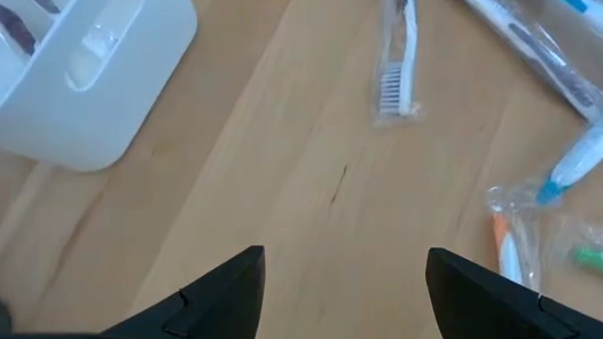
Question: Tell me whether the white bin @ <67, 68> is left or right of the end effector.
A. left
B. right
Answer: A

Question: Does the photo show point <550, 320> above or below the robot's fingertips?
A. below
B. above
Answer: A

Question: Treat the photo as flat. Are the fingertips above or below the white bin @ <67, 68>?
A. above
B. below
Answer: B

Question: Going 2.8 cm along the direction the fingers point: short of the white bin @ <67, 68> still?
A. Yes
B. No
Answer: A

